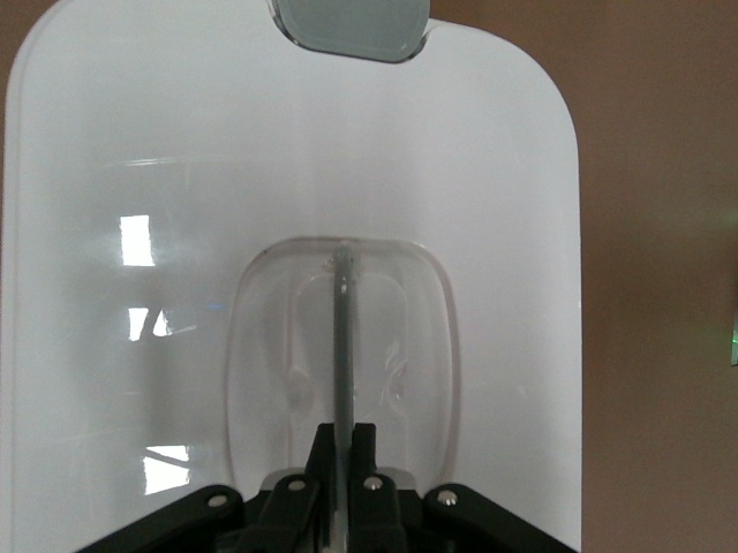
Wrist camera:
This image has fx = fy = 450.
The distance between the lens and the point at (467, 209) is 244 mm.
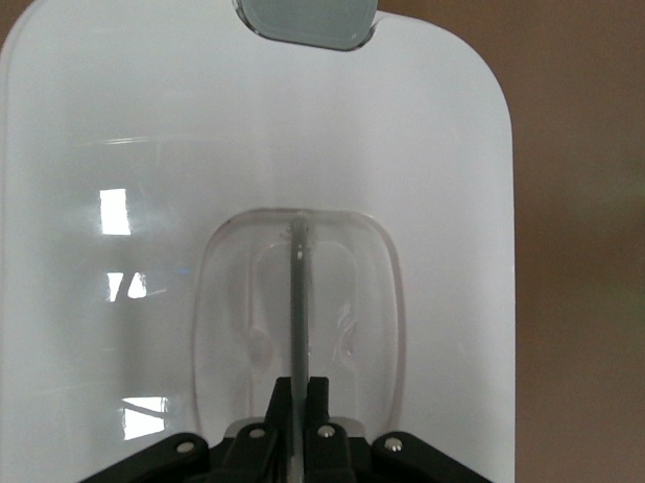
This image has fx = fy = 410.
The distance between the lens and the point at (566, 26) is 403 mm.
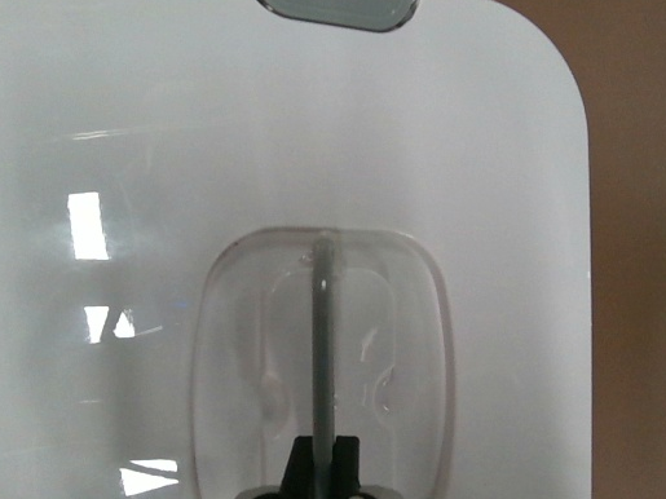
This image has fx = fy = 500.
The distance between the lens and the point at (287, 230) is 222 mm.
